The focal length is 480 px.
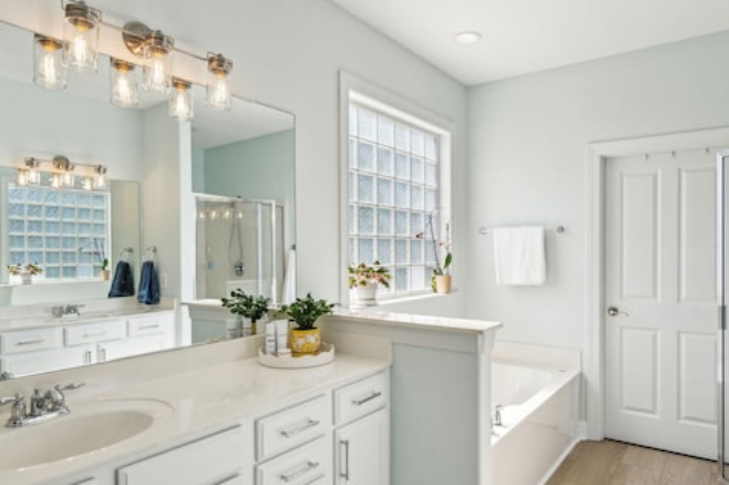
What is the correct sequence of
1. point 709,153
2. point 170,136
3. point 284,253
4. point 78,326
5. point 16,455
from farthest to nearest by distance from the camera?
1. point 709,153
2. point 284,253
3. point 170,136
4. point 78,326
5. point 16,455

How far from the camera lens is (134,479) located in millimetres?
1146

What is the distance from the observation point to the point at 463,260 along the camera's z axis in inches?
150

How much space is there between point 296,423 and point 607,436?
266 centimetres

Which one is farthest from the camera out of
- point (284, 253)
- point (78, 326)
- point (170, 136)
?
point (284, 253)

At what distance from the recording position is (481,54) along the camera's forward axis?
3.23m

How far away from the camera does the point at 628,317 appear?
127 inches

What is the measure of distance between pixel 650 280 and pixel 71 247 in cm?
326

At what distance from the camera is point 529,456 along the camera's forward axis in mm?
2471

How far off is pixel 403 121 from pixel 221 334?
6.54 ft

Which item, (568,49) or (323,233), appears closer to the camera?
(323,233)

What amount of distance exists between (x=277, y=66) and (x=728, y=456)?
10.2 ft

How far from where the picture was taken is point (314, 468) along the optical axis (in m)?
1.64

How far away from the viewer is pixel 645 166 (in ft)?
10.4

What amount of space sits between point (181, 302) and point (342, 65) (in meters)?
1.53

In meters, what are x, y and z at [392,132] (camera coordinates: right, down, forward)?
(0.20, -0.75, 3.35)

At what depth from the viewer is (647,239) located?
3168mm

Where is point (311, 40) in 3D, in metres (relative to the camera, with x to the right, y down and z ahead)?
(-0.26, -1.01, 2.47)

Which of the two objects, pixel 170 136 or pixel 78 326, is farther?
pixel 170 136

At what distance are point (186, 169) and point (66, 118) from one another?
43 cm

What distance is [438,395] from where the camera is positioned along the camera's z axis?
186 centimetres

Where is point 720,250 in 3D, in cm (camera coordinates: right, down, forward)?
(194, 4, 256)
